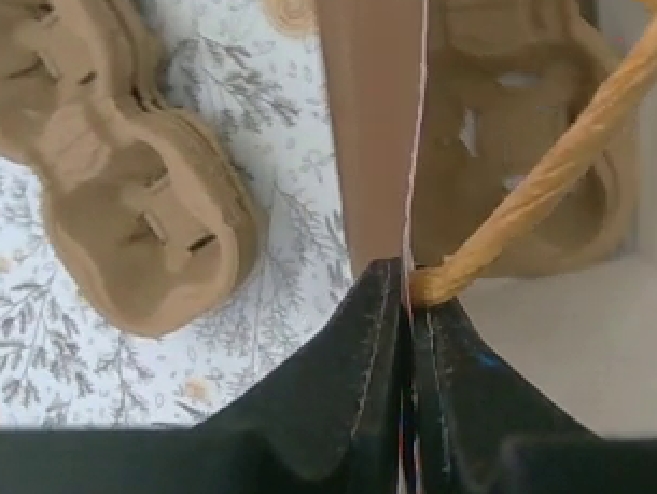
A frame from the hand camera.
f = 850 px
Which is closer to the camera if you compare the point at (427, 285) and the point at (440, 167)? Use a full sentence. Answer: Of the point at (427, 285) and the point at (440, 167), the lower depth value goes to the point at (427, 285).
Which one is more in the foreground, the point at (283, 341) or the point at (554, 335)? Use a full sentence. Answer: Comparing how far the point at (283, 341) and the point at (554, 335) are from the camera, the nearer is the point at (554, 335).
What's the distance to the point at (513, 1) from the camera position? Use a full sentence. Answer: In this image, the depth of the point at (513, 1) is roughly 0.334 m.
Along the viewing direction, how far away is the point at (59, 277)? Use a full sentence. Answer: The estimated depth of the point at (59, 277) from the camera is 0.574 m.
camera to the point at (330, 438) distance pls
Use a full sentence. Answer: Looking through the camera, the point at (330, 438) is about 0.077 m away.
